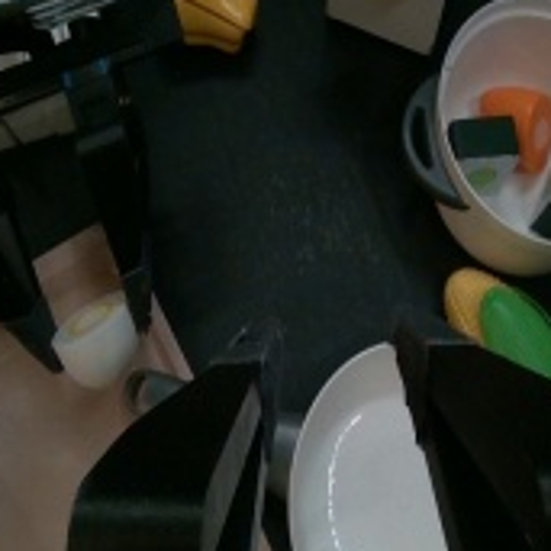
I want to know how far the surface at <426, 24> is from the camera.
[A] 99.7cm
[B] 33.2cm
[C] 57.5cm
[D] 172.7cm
[B]
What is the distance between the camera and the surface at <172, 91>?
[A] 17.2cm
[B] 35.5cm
[B]
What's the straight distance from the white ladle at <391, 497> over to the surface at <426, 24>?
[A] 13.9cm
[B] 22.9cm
[B]
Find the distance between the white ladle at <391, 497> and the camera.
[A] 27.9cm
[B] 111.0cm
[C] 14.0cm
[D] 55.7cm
[A]
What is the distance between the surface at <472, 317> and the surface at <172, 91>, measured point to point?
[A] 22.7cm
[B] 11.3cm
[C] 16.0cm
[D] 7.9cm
[A]
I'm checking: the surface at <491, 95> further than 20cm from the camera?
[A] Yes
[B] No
[A]
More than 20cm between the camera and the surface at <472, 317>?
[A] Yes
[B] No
[A]
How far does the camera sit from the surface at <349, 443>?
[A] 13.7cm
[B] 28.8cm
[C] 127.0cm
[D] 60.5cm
[B]
